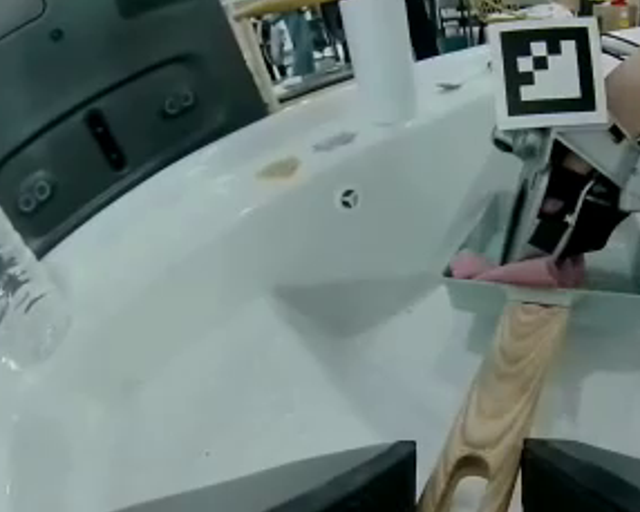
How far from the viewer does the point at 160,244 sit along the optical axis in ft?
0.903

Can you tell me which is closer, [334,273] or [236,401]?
[236,401]

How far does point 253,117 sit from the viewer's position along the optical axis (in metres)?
0.617

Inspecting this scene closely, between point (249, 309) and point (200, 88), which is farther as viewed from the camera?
point (200, 88)

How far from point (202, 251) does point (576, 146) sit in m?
0.256

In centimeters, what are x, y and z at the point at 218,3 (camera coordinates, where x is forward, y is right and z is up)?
(52.9, -19.9, 40.7)

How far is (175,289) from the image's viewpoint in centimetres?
25.7

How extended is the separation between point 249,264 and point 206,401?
10.6 centimetres

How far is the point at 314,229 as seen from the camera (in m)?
0.287

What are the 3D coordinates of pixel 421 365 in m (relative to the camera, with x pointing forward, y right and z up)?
(0.261, 0.078, -0.091)

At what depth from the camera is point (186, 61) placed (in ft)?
1.697

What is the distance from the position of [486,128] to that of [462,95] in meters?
0.046

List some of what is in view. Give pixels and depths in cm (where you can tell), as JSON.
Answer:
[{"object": "wooden handle", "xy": [484, 443]}, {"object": "pan", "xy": [556, 285], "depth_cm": 18.3}, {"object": "pink scrubber", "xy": [509, 273], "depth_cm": 20.2}]

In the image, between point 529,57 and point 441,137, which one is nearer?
point 529,57

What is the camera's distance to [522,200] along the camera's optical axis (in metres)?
0.230

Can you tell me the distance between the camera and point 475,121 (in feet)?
1.029

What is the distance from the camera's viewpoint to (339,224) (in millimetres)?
294

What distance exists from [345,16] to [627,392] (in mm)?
378
